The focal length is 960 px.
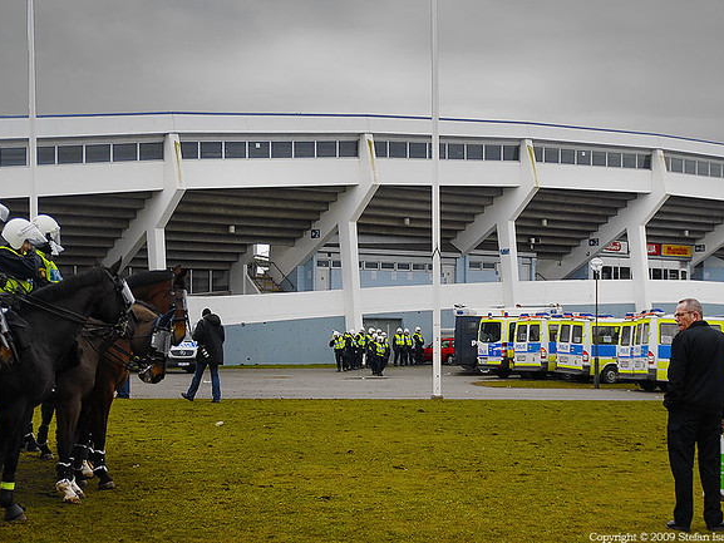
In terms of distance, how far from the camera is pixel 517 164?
46441 mm

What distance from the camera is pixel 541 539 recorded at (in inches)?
284

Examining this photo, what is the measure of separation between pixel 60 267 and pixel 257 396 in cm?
2634

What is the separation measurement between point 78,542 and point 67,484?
1.71 m

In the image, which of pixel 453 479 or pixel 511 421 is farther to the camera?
pixel 511 421

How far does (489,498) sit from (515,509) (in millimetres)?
574

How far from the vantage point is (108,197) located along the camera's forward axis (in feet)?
131

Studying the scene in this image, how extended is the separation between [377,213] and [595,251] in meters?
14.7

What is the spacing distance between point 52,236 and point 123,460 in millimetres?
2944

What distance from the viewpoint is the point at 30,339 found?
7.68m

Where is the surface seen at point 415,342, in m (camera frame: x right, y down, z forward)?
(2.69, 3.57, 47.71)

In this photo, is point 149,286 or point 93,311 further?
point 149,286

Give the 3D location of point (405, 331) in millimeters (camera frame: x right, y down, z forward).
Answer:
(2157, 2959, 46958)

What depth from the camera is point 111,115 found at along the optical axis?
3845cm

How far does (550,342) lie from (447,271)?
20932mm

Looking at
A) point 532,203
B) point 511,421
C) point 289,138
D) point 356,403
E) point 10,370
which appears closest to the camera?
point 10,370

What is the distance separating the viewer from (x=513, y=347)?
34.9m

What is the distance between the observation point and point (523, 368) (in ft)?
113

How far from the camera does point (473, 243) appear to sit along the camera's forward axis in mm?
50803

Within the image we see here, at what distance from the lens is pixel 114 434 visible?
1366 cm

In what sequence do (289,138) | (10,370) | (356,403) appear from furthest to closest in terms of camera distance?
(289,138)
(356,403)
(10,370)

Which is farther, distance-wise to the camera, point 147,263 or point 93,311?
point 147,263

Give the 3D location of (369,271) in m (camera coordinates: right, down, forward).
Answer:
(0.41, 0.00, 52.47)
